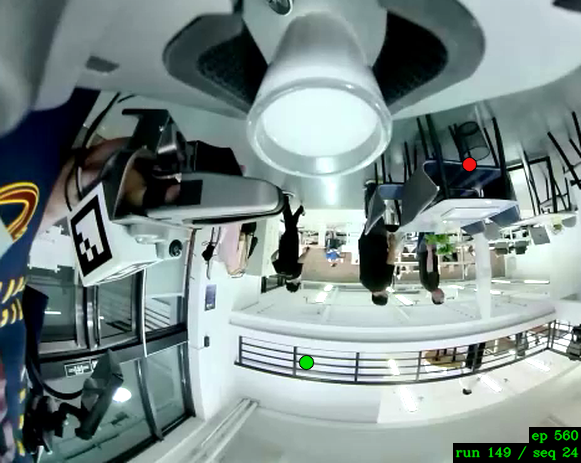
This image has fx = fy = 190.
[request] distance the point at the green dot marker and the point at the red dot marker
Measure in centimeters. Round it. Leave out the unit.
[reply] 437
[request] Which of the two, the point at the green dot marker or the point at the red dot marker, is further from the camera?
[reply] point at the green dot marker
